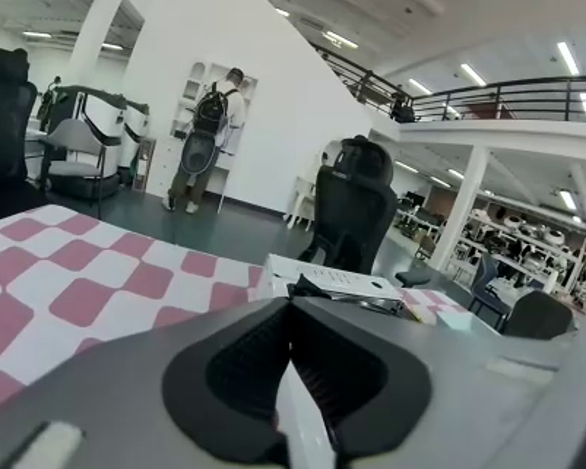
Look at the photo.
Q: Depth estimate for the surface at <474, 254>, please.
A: 3.65 metres
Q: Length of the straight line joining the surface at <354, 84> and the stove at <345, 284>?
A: 5.89 metres
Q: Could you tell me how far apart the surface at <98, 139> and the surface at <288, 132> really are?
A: 2.42 metres
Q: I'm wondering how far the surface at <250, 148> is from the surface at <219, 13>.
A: 2.06 metres
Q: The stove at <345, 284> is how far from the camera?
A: 0.37 metres
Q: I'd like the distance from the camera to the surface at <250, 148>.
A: 2.94 metres
